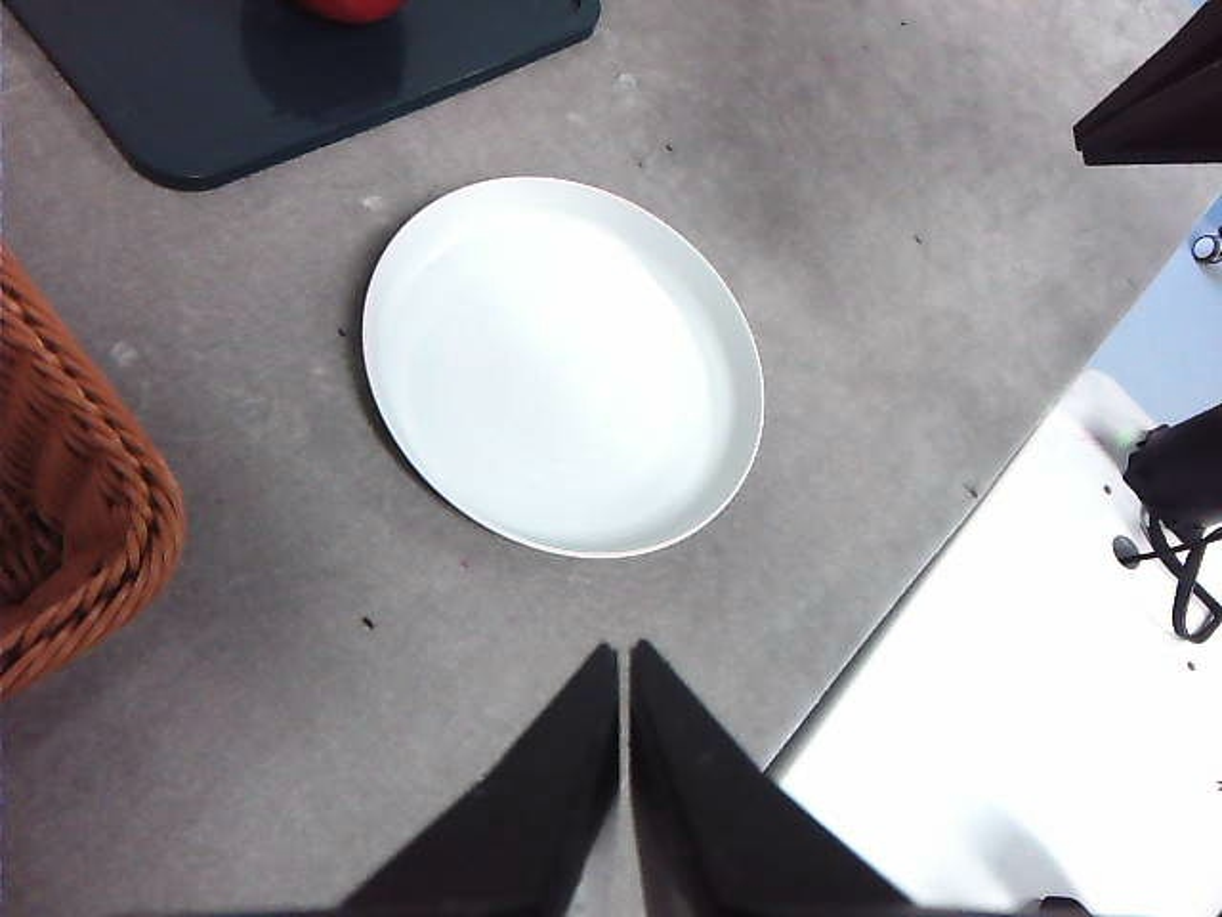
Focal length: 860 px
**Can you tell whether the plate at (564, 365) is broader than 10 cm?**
Yes

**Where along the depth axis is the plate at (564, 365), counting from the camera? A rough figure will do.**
Estimated at 40 cm.

